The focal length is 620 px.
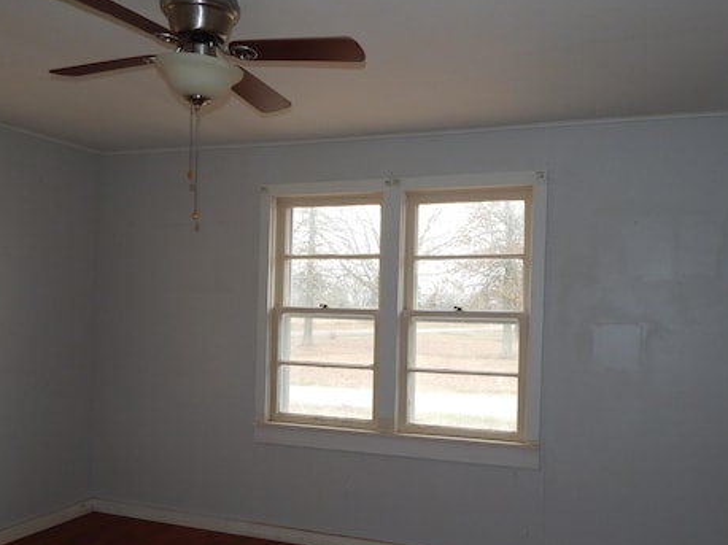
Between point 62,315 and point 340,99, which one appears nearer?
point 340,99

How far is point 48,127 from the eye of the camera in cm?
400

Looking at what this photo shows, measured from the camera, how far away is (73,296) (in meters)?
4.45

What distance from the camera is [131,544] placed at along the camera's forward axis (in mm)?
3884

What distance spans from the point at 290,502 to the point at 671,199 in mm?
2896

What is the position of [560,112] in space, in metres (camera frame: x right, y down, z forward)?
(1.04, -0.84, 3.30)

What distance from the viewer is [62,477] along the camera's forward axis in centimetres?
432

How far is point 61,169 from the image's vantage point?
4.34 m

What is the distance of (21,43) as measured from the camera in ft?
8.79

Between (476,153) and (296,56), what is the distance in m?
1.97

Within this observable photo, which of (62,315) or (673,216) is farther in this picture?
(62,315)

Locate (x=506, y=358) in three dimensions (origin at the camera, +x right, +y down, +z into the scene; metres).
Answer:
(0.84, 0.50, 3.60)

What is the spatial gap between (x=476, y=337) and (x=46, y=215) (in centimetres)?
291

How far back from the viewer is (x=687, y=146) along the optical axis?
10.6ft

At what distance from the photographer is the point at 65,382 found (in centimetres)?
438

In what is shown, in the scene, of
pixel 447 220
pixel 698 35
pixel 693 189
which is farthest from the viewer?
pixel 447 220

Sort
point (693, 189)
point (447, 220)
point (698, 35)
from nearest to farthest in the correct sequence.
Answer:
point (698, 35) < point (693, 189) < point (447, 220)

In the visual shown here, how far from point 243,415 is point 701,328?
280 cm

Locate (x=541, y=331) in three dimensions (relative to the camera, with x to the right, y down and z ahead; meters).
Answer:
(1.00, 0.33, 3.45)

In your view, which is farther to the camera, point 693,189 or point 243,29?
point 693,189

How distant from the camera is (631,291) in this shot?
130 inches

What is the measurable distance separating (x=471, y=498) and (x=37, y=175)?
3.40m

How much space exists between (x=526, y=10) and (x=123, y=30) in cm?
151
